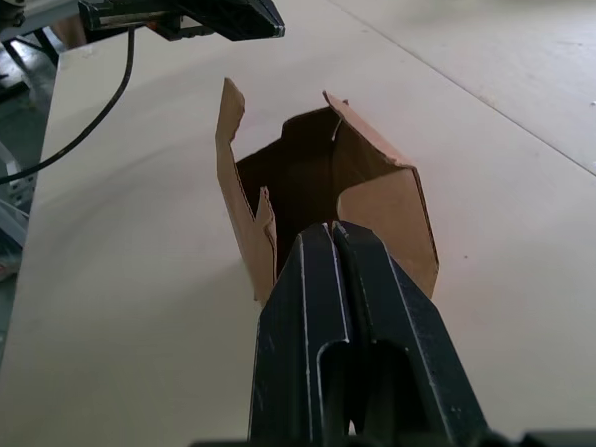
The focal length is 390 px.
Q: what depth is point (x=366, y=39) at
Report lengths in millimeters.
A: Close to 408 mm.
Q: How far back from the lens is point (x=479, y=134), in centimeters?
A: 27.5 cm or so.
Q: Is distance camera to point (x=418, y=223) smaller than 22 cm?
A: yes
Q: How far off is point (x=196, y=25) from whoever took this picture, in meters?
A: It's 0.233 m away.
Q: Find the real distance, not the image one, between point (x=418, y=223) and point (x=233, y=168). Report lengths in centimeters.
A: Close to 7.2 cm.
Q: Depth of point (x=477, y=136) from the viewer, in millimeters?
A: Estimated at 274 mm.
